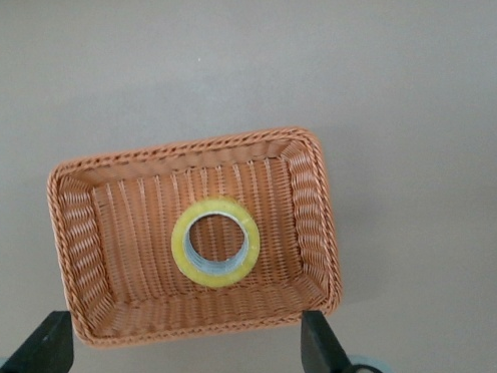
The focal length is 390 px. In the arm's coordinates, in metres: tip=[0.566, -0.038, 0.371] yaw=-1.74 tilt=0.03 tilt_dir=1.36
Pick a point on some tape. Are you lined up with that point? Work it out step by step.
Tape: pixel (215, 243)
Spot straight below the gripper: (213, 200)
Offset right in the image ≈ -0.001 m
Offset up in the image ≈ -0.067 m
Image right, in the arm's axes = (cos(yaw), sin(yaw)) = (cos(-1.74), sin(-1.74)) = (-0.168, -0.986)
Image up, in the arm's axes = (-sin(yaw), cos(yaw)) = (0.986, -0.168)
Move = offset right · image right + offset up · image up = -0.001 · (-0.168, -0.986) + (-0.067) · (0.986, -0.168) = (-0.066, 0.012) m
Goal = tip + move = (0.566, -0.038) + (-0.066, 0.012) = (0.500, -0.026) m
Length of the move = √((-0.066)² + 0.012²) = 0.067 m
Lined up (within 0.02 m)? 0.067 ≥ 0.02, so no
